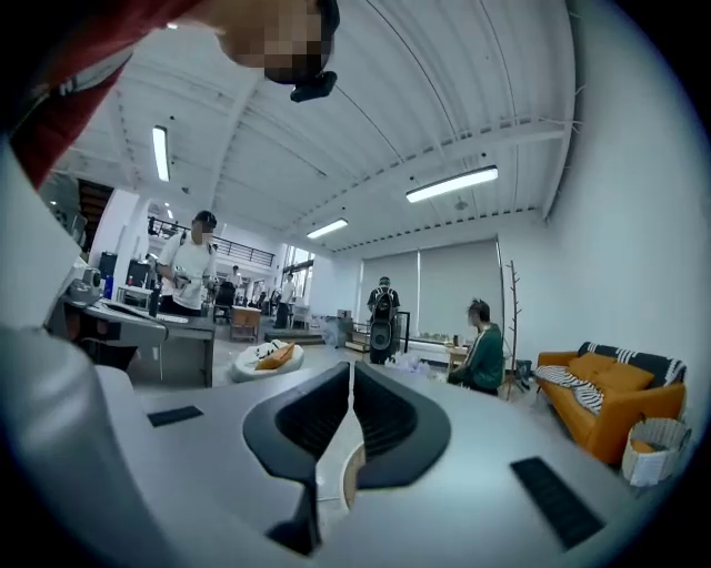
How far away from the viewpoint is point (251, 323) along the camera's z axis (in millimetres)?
3155

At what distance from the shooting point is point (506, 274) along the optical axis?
8.098ft

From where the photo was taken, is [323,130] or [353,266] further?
[353,266]

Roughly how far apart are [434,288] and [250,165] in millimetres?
3946

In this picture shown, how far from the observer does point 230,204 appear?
282.6cm

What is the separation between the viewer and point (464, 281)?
3010mm

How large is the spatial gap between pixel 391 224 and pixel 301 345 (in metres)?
3.384

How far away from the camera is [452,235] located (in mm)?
3065

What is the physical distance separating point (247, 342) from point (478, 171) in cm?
470.6

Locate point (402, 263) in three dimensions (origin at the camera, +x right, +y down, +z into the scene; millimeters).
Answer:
(1066, -469, 3917)

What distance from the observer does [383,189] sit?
7.731ft

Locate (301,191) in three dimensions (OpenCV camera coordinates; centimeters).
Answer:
(-94.1, -153.8, 253.7)

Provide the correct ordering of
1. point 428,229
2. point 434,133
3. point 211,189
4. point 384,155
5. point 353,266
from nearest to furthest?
1. point 434,133
2. point 384,155
3. point 211,189
4. point 428,229
5. point 353,266

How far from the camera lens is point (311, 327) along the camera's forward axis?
452.3 centimetres

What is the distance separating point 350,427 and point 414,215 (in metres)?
3.264

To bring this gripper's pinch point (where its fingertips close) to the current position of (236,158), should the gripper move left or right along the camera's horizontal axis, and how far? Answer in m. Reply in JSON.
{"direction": "left", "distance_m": 1.696}

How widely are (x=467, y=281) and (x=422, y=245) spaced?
3.892 ft

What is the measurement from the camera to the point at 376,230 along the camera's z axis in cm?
367.3

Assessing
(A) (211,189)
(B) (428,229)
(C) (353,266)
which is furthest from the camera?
(C) (353,266)

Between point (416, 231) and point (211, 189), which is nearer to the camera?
point (211, 189)

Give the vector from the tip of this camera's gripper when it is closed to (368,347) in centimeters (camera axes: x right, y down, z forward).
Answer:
(24.7, 145.3, 365.5)

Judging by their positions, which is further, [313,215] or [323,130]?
[313,215]

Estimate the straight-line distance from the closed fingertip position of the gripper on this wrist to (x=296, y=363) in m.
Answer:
1.945

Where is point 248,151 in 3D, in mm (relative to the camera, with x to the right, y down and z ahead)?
(-1444, -1740, 1648)

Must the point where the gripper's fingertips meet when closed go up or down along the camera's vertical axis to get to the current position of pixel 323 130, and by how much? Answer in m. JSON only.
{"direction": "up", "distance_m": 1.736}

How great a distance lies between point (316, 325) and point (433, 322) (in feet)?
10.004

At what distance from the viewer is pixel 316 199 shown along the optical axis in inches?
107.65
